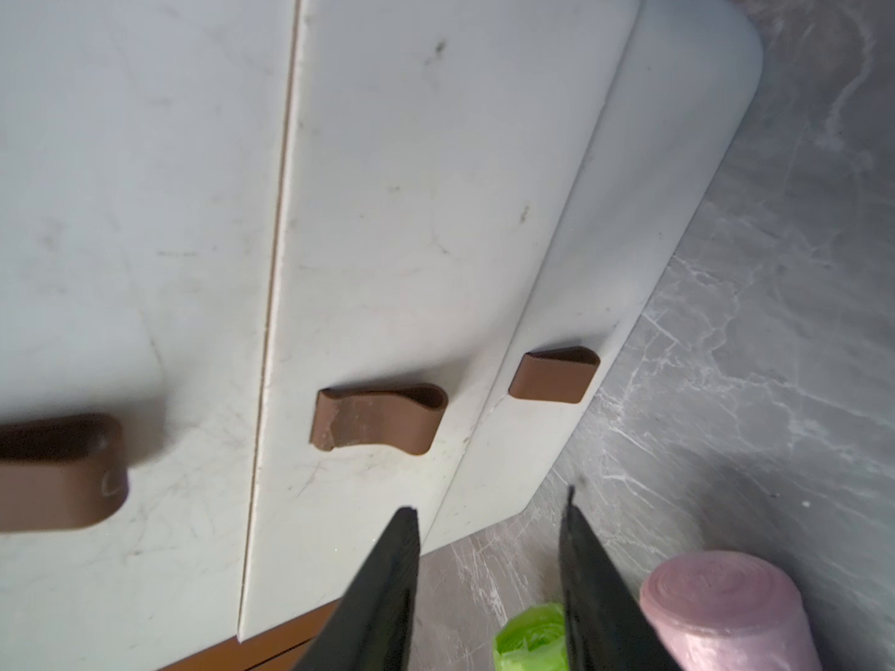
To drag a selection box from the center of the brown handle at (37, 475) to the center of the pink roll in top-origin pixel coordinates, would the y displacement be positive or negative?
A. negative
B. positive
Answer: B. positive
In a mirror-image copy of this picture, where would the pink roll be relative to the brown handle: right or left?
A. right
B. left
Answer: B. left
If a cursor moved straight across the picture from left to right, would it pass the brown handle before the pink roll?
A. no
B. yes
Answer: B. yes
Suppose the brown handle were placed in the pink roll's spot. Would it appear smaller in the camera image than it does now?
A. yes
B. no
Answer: A. yes
